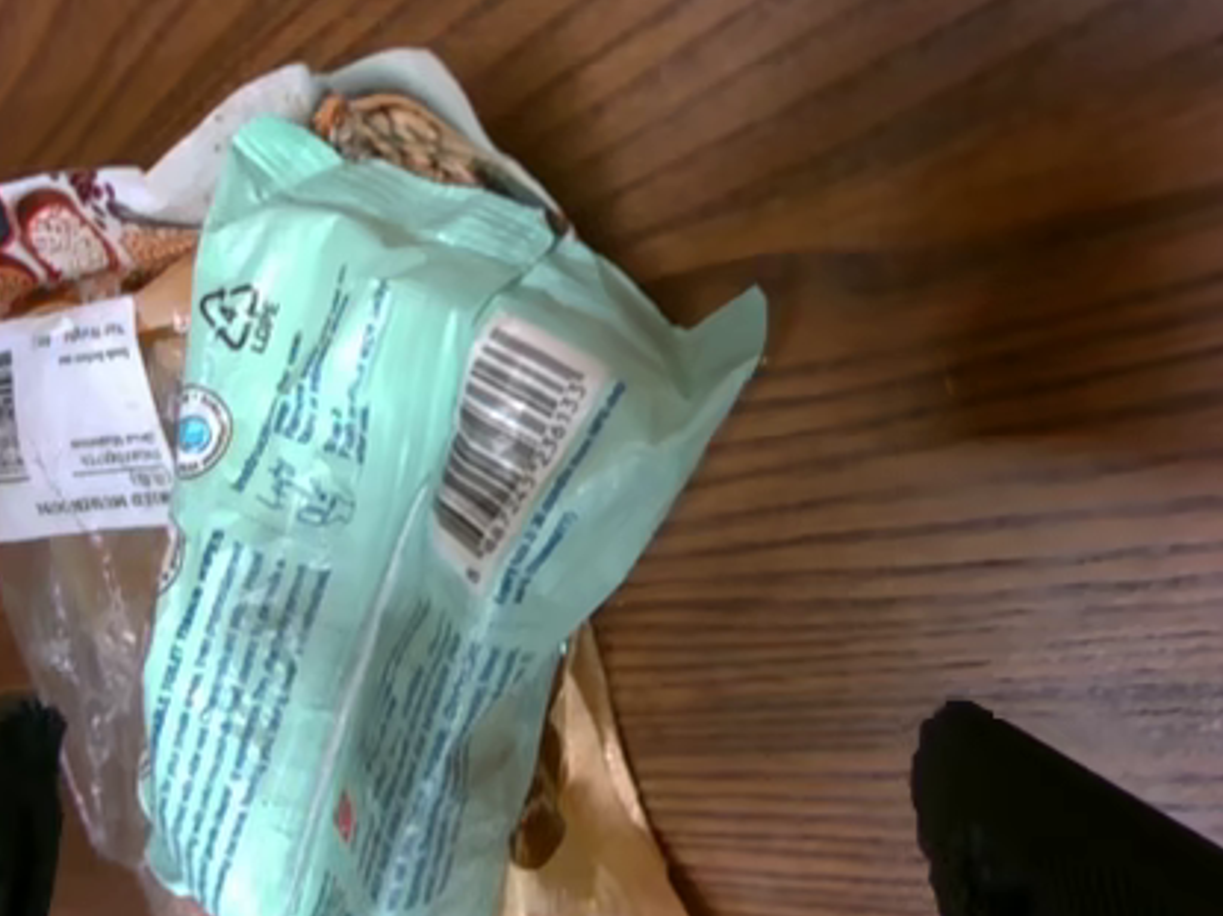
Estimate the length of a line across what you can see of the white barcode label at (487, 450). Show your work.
Actual size ~ 2.7 cm
Endpoints: (436, 535), (556, 339)
Apparent size = sqrt((556 - 436)**2 + (535 - 339)**2) = 230 px
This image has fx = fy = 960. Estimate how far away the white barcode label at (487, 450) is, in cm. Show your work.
Depth = focal length * actual size / apparent size = 960 * 2.7 / 230 = 11.3 cm
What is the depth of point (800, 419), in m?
0.132
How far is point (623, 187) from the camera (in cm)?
13.5
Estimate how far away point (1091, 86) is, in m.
0.105
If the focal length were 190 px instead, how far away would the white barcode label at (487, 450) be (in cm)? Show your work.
Depth = focal length * actual size / apparent size = 190 * 2.7 / 230 = 2.2 cm
